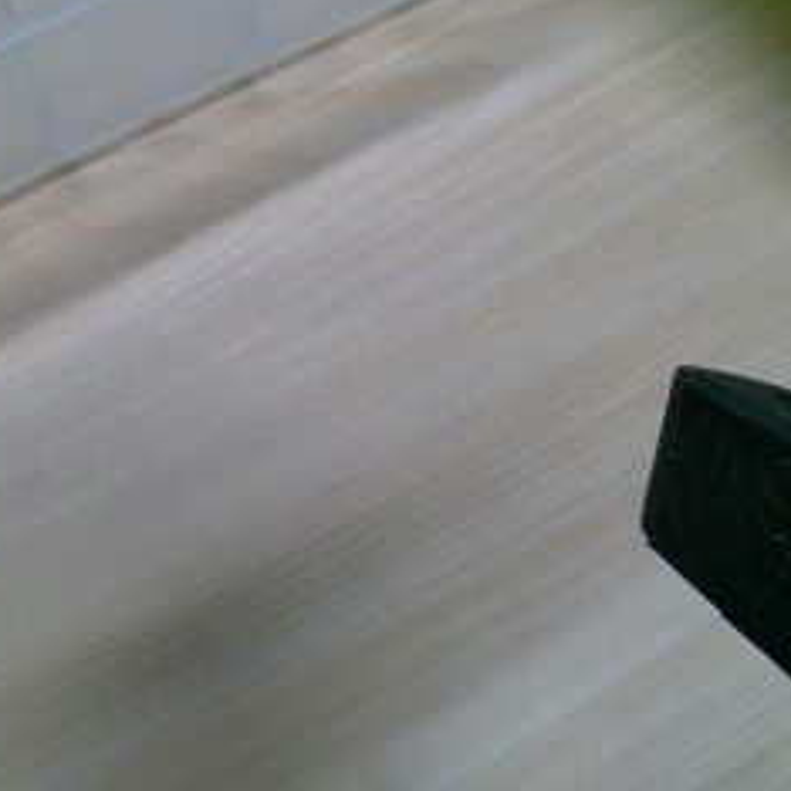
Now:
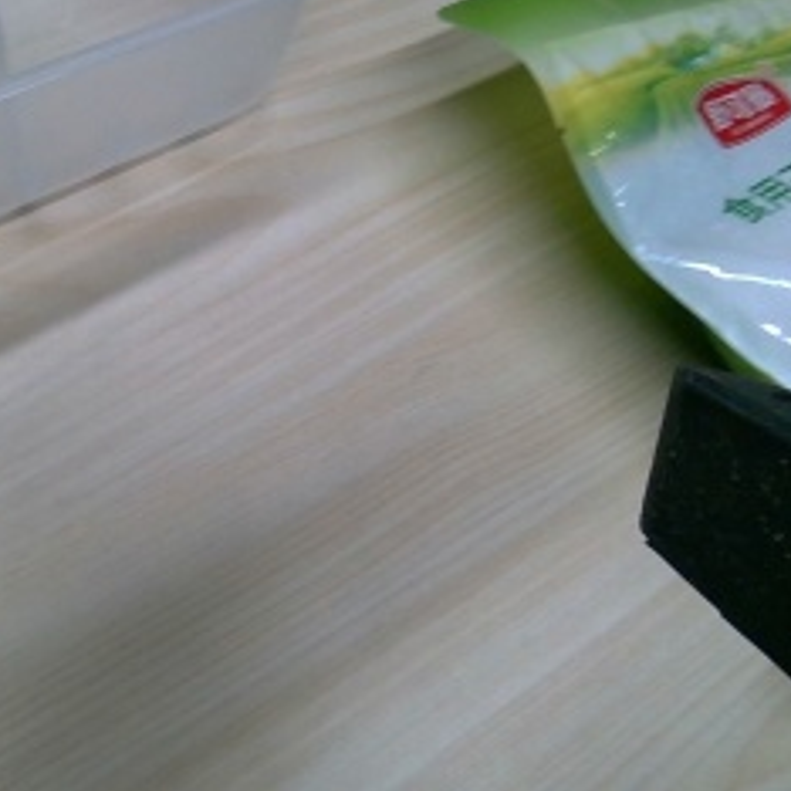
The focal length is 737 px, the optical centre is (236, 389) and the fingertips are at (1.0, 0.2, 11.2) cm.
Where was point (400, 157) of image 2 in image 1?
[629, 17]
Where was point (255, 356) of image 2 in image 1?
[485, 220]
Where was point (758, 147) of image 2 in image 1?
out of view
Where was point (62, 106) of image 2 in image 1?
out of view
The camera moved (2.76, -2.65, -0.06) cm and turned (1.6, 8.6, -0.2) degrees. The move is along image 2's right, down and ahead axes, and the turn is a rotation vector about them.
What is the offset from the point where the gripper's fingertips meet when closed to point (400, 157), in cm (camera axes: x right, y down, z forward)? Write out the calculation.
Match in image 1: (629, 17)
Lens distortion: small
Corrected for the turn = (629, 17) rotated by (-1.6, -8.6, 0.2) degrees = (494, 66)
Shift in x = 494 - 400 = 94 px
Pixels from centre = 494 - 236 = 258 px
Depth = (focal length * move right - pixels from centre * move ahead) / shift = (737 * 2.76 - 258 * (-0.06)) / 94 = (2034.12 - (-15.48)) / 94 = 2049.6 / 94 = 21.8 cm
Right of the camera = (x - centre x) * depth / focal length = (400 - 236) * 21.8 / 737 = 4.9 cm
Down from the camera = (y - centre y) * depth / focal length = (157 - 389) * 21.8 / 737 = -6.9 cm
From the fingertips = (right, down, depth) - fingertips = (4.9, -6.9, 21.8) - (1.0, 0.2, 11.2) = (3.9, -7.1, 10.6) cm
Between the fingers? no
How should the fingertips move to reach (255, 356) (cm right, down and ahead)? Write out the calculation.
Match in image 1: (485, 220)
Lens distortion: small
Corrected for the turn = (485, 220) rotated by (-1.6, -8.6, 0.2) degrees = (366, 248)
Shift in x = 366 - 255 = 111 px
Pixels from centre = 366 - 236 = 130 px
Depth = (focal length * move right - pixels from centre * move ahead) / shift = (737 * 2.76 - 130 * (-0.06)) / 111 = (2034.12 - (-7.8)) / 111 = 2041.92 / 111 = 18.4 cm
Right of the camera = (x - centre x) * depth / focal length = (255 - 236) * 18.4 / 737 = 0.5 cm
Down from the camera = (y - centre y) * depth / focal length = (356 - 389) * 18.4 / 737 = -0.8 cm
From the fingertips = (right, down, depth) - fingertips = (0.5, -0.8, 18.4) - (1.0, 0.2, 11.2) = (-0.5, -1.0, 7.2) cm
Between the fingers? no
